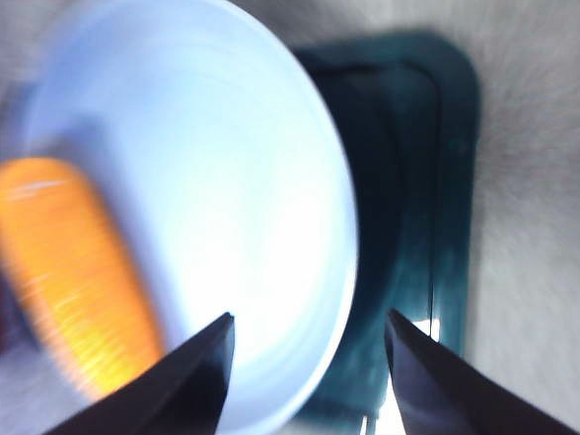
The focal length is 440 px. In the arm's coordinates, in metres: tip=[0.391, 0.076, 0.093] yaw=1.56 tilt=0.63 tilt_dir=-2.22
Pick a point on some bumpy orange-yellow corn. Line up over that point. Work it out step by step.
Bumpy orange-yellow corn: pixel (69, 269)
Going straight down, the gripper lands at: (386, 293)
Gap right in the picture ≈ -0.134 m
Gap up in the picture ≈ 0.004 m
Picture right, in the arm's axes = (cos(yaw), sin(yaw)) = (cos(1.56), sin(1.56)) = (0.011, 1.000)
Picture up, in the arm's axes = (-sin(yaw), cos(yaw)) = (-1.000, 0.011)
Move = gap right · picture right + gap up · picture up = -0.134 · (0.011, 1.000) + 0.004 · (-1.000, 0.011) = (-0.005, -0.134) m
Goal = tip + move = (0.391, 0.076) + (-0.005, -0.134) = (0.386, -0.058) m
Length of the move = √((-0.005)² + (-0.134)²) = 0.134 m
Lined up before the move (within 0.02 m)? 0.134 ≥ 0.02, so no
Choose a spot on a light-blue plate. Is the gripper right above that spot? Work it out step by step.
Light-blue plate: pixel (232, 180)
Going straight down, the gripper lands at: (386, 293)
Gap right in the picture ≈ -0.068 m
Gap up in the picture ≈ 0.045 m
Picture right, in the arm's axes = (cos(yaw), sin(yaw)) = (cos(1.56), sin(1.56)) = (0.011, 1.000)
Picture up, in the arm's axes = (-sin(yaw), cos(yaw)) = (-1.000, 0.011)
Move = gap right · picture right + gap up · picture up = -0.068 · (0.011, 1.000) + 0.045 · (-1.000, 0.011) = (-0.046, -0.068) m
Goal = tip + move = (0.391, 0.076) + (-0.046, -0.068) = (0.345, 0.008) m
Length of the move = √((-0.046)² + (-0.068)²) = 0.082 m
Lined up (within 0.02 m)? 0.082 ≥ 0.02, so no
